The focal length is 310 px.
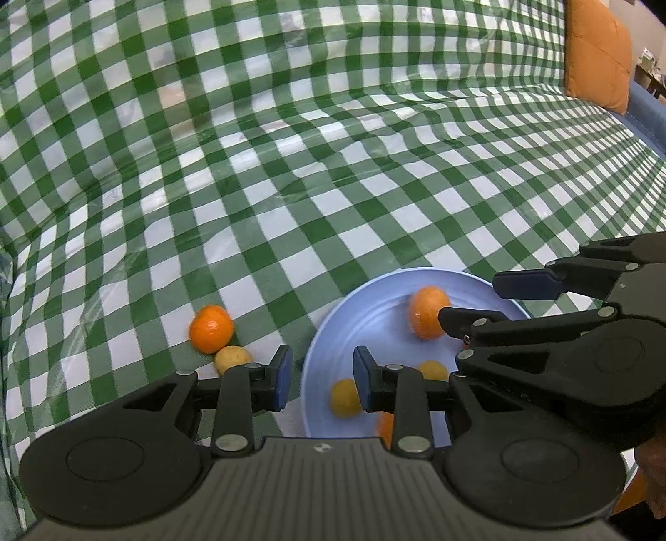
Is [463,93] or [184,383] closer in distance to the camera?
[184,383]

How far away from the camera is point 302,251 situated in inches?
11.27

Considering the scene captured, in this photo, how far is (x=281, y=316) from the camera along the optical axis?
0.839 ft

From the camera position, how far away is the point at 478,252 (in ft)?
0.954

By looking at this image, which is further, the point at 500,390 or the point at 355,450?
the point at 500,390

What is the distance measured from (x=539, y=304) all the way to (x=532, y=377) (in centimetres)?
23.0

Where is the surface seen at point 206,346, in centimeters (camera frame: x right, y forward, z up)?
(-9.1, 22.4, -5.3)

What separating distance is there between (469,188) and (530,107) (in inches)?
15.75

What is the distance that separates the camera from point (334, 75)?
40.7cm

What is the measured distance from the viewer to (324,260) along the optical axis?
279 mm

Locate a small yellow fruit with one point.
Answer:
(232, 358)

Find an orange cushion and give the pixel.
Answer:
(595, 54)

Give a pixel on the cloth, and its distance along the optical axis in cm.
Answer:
[164, 320], 25.0 cm

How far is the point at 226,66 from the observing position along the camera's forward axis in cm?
32.9

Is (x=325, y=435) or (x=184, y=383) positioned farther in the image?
(x=325, y=435)

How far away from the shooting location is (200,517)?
0.121 ft

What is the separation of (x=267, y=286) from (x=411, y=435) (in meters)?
0.220

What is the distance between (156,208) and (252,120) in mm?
191

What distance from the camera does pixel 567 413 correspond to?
6.1cm

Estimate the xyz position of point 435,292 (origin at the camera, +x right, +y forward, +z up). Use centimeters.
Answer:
(8.5, 22.8, -1.1)

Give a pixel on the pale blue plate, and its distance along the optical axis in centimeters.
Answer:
(374,291), 24.2 centimeters
